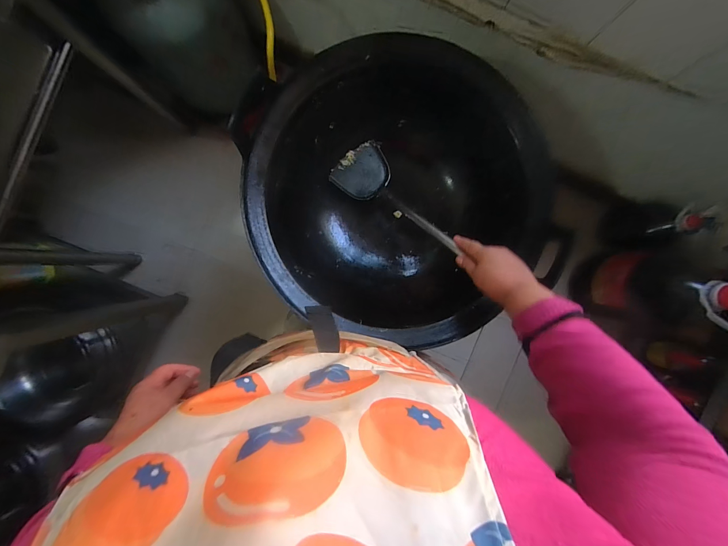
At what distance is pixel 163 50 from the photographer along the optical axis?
3.005ft

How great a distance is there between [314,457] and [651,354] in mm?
1567

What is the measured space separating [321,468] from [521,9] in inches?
35.83

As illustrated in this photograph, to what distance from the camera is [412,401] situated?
0.751ft

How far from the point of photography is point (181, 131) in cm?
121.3

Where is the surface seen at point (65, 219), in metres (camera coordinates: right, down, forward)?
(-1.050, -0.188, 1.159)

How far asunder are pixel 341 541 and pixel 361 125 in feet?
2.463

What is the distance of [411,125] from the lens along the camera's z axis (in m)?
0.745

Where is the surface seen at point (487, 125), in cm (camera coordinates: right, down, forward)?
(25.2, -30.1, 67.2)

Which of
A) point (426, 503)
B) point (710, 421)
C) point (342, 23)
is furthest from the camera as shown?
point (710, 421)

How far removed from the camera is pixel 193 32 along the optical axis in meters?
0.857

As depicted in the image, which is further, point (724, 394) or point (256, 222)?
point (724, 394)

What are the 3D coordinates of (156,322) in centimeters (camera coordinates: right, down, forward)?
(-73.2, 17.4, 115.9)

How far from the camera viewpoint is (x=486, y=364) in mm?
1311

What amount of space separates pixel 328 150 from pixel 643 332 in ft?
4.511

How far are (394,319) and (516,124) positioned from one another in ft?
1.498

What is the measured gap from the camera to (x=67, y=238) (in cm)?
114.6

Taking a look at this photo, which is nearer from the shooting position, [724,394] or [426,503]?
[426,503]

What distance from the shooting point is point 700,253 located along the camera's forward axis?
41.15 inches

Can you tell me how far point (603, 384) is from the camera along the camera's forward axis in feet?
1.031

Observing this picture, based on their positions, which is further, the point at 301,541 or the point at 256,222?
the point at 256,222

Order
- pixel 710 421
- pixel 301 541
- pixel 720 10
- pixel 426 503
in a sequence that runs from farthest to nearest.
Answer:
pixel 710 421
pixel 720 10
pixel 426 503
pixel 301 541

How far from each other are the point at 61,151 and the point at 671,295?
84.66 inches
